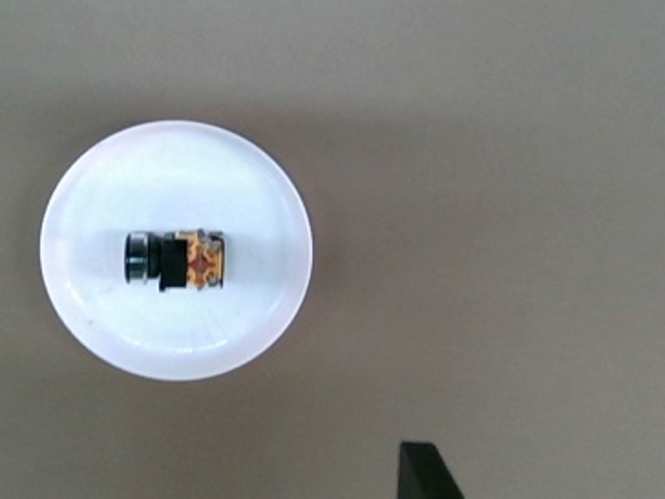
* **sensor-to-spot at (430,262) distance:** 0.52 m
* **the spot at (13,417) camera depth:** 0.51 m
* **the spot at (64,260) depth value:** 0.47 m
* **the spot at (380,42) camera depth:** 0.47 m
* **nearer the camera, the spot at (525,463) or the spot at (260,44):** the spot at (260,44)
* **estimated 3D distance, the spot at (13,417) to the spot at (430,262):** 0.33 m
